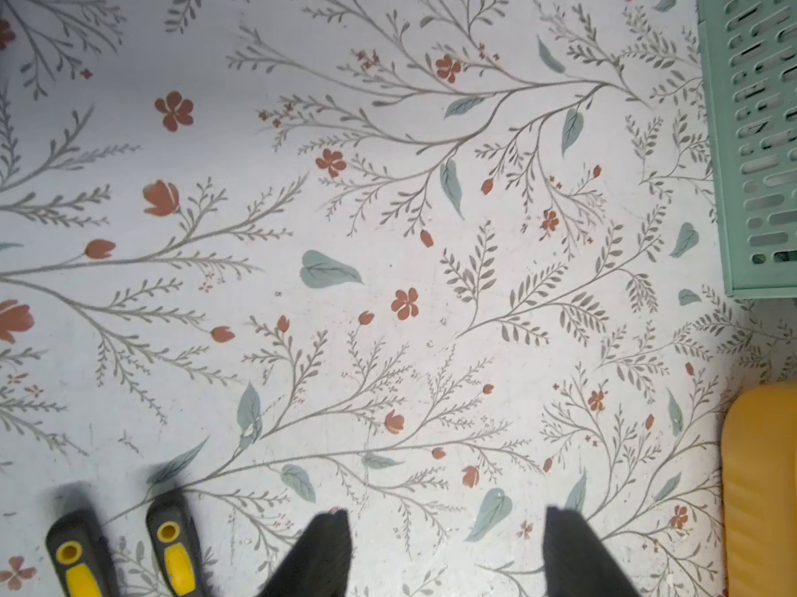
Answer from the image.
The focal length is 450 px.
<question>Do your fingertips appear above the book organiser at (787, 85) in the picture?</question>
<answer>nope</answer>
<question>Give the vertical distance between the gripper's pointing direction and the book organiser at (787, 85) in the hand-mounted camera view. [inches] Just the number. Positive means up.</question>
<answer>2.4</answer>
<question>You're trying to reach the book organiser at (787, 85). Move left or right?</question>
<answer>right</answer>
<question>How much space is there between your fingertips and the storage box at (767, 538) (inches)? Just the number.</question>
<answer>11.8</answer>
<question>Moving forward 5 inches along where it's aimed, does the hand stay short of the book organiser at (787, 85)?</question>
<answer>yep</answer>
